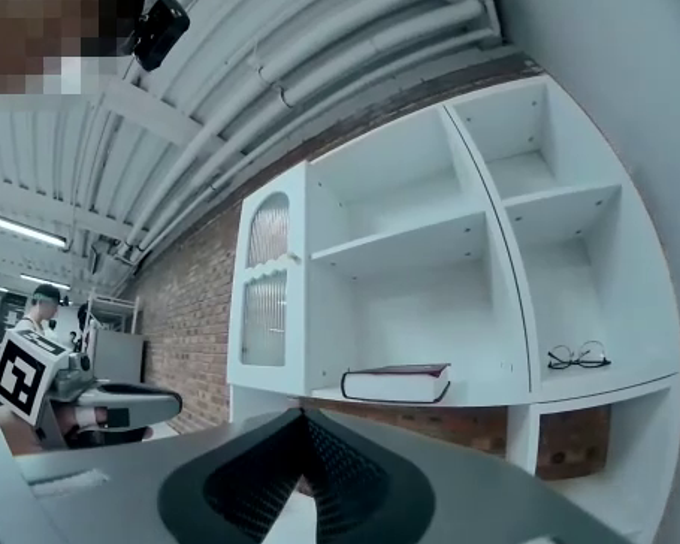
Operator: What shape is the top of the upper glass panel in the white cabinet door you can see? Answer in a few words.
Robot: A rounded arch
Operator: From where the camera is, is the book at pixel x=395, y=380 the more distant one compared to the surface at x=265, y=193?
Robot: no
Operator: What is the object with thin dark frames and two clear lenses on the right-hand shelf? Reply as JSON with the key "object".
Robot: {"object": "glasses"}
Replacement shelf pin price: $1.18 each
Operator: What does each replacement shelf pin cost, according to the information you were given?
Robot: Each replacement shelf pin costs $1.18.
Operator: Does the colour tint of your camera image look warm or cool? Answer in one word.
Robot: Cool
